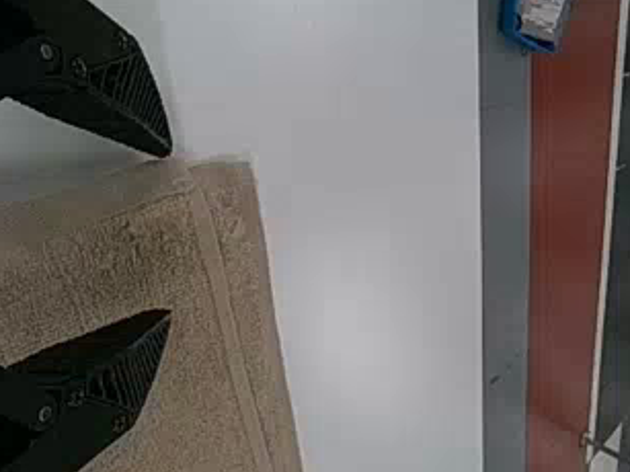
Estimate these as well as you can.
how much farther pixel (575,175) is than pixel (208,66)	2.02 m.
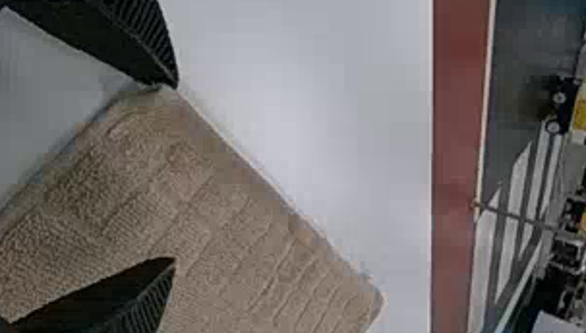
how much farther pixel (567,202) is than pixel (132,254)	6.96 m.
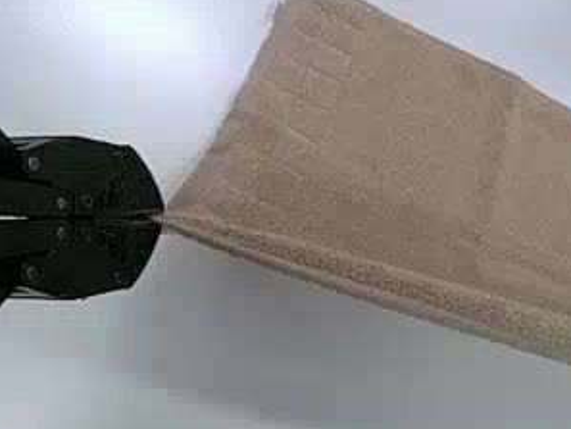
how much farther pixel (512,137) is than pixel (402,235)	0.05 m.
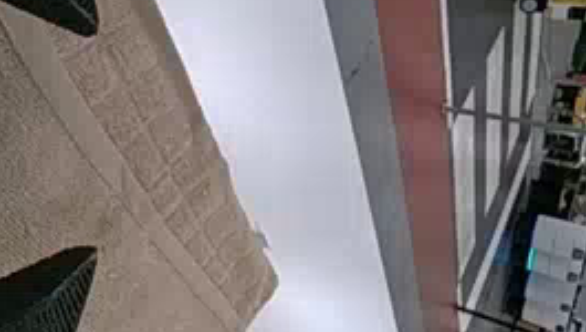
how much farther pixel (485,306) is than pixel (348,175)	6.26 m.
